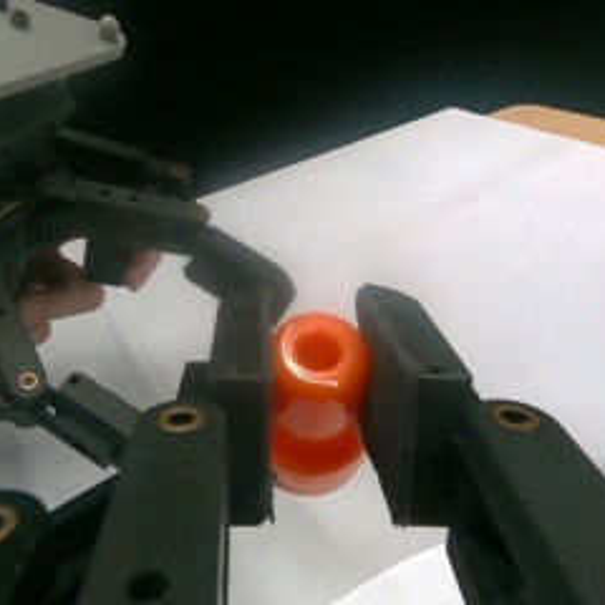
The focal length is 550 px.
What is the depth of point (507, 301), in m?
0.293
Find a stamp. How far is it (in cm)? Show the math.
Pixel: (316, 399)
Edge pixels: (317, 493), (322, 314)
Span in pixels = √((322 − 317)² + (493 − 314)²) = 179 px
True span ≈ 3.1 cm
Distance from the camera = focal length × true span / span in pixels = 550 × 3.1 / 179 = 9.5 cm
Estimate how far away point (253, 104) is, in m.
0.772
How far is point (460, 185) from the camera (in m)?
0.408
